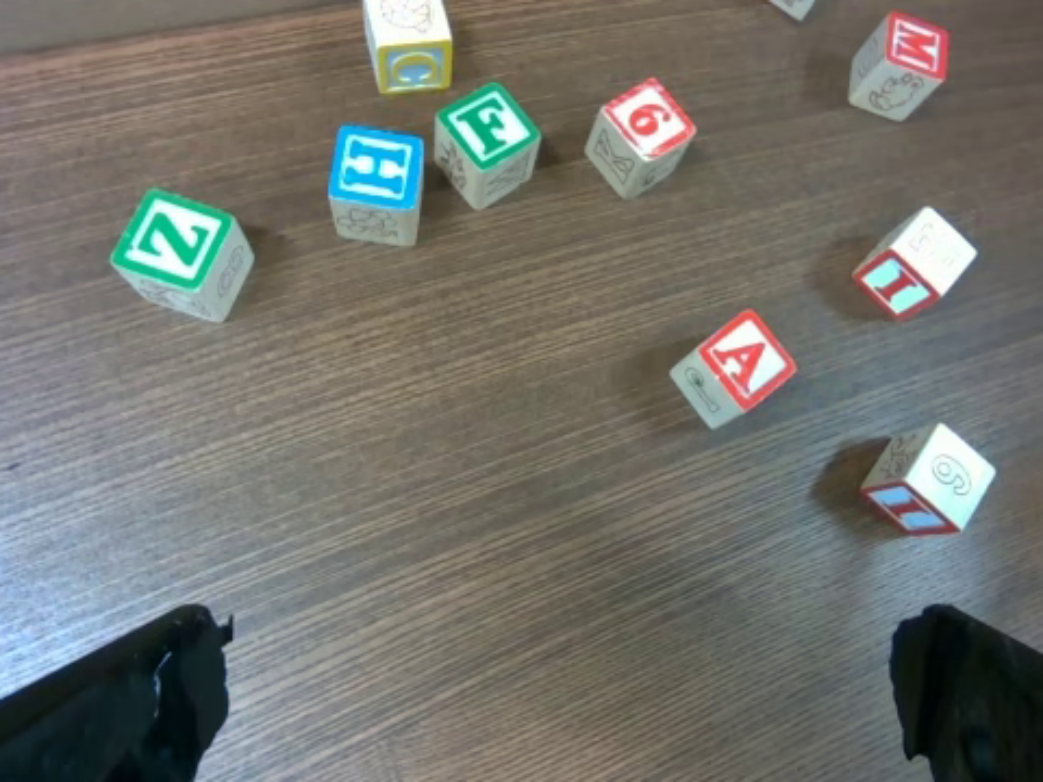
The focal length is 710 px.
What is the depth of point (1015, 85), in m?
0.363
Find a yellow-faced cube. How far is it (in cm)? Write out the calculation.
Location: (409, 64)
Edges: (370, 46), (450, 46)
Apparent size = 450 - 370 = 80 px
True size ≈ 3.0 cm
Distance from the camera = focal length × true size / apparent size = 710 × 3.0 / 80 = 26.6 cm
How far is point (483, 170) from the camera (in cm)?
25.5
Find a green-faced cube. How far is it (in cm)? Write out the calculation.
Location: (487, 131)
Edges: (454, 105), (518, 185)
Apparent size = √((518 - 454)² + (185 - 105)²) = 102 px
True size ≈ 3.8 cm
Distance from the camera = focal length × true size / apparent size = 710 × 3.8 / 102 = 26.5 cm
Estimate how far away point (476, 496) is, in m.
0.254
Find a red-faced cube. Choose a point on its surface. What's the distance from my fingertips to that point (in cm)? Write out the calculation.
Where the fingertips would meet: pixel (567, 641), depth ≈ 9.5 cm
Red-faced cube: pixel (642, 131), depth ≈ 27.2 cm
Ahead = object depth - fingertip depth = 27.2 - 9.5 = 17.7 cm
Right of the fingertips ≈ 2.7 cm
Down from the fingertips ≈ -13.4 cm
Straight-line distance = √(ahead² + right² + down²) = √(17.7² + 2.7² + (-13.4)²) = 22.4 cm
